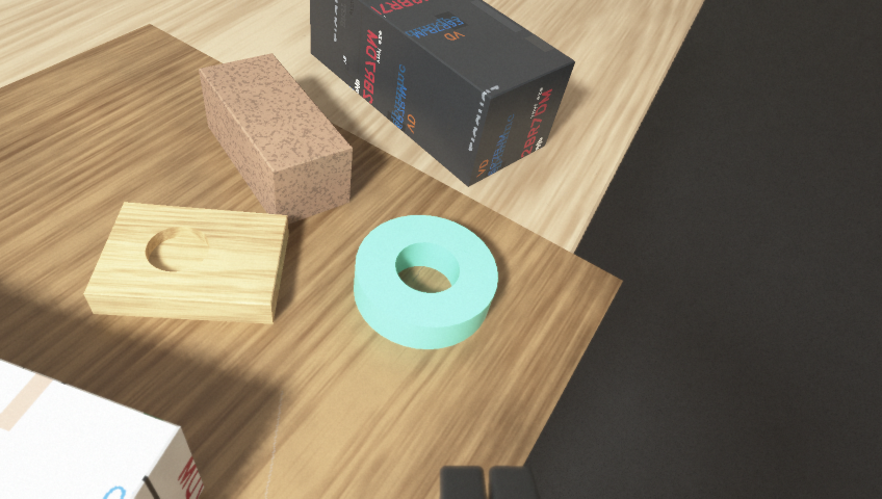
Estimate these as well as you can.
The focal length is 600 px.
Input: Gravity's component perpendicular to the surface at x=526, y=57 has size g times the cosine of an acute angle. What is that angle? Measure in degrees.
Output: About 0 degrees.
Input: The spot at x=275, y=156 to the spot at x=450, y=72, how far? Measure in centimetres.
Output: About 10.7 centimeters.
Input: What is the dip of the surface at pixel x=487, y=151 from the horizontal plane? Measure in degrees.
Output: About 90 degrees.
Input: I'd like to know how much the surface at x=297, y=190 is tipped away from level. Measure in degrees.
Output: About 90 degrees.
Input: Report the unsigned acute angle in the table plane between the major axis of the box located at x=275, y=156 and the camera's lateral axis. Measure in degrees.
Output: About 55 degrees.
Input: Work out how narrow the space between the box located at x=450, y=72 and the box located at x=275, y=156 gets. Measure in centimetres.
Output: About 5.6 centimeters.
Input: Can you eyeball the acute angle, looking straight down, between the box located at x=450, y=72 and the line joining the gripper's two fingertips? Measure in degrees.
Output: About 47 degrees.
